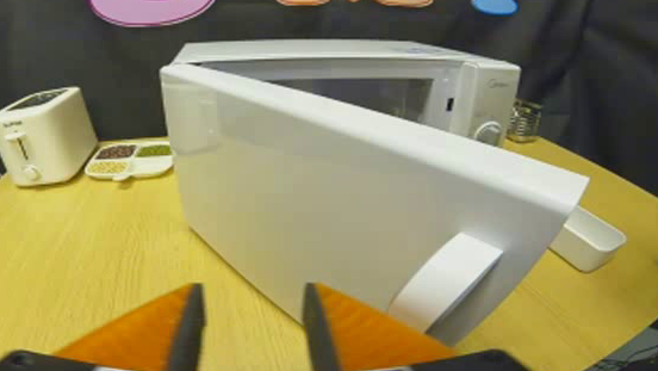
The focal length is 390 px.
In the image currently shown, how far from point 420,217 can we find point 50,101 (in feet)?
1.99

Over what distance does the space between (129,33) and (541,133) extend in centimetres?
100.0

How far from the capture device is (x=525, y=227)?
0.452 ft

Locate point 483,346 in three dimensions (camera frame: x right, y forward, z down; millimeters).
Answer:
(143, 292, 162)

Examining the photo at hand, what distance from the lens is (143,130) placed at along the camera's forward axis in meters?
0.71

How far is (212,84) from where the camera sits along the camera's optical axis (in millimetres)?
262

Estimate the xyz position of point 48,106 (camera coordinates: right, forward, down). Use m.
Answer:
(-0.436, 0.466, -0.135)

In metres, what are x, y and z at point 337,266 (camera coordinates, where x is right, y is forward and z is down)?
(0.007, 0.235, 0.058)

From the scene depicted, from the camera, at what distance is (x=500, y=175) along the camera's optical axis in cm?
14.2

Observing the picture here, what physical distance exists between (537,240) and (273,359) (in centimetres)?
23.6

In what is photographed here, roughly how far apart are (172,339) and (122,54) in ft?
2.29

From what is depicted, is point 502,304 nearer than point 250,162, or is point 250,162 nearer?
point 250,162

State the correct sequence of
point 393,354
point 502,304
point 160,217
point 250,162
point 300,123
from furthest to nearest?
1. point 160,217
2. point 502,304
3. point 250,162
4. point 300,123
5. point 393,354

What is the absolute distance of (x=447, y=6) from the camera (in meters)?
0.72

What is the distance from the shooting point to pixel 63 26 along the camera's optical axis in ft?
1.74

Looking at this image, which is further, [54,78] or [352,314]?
[54,78]

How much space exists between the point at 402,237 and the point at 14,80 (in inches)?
31.47

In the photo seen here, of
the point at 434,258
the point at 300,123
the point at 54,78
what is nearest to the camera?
the point at 434,258

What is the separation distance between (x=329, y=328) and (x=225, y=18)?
2.195 feet

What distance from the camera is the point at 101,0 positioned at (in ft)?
1.73

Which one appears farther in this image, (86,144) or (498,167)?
(86,144)

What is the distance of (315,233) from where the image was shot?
0.784 ft

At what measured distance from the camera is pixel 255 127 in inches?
9.43
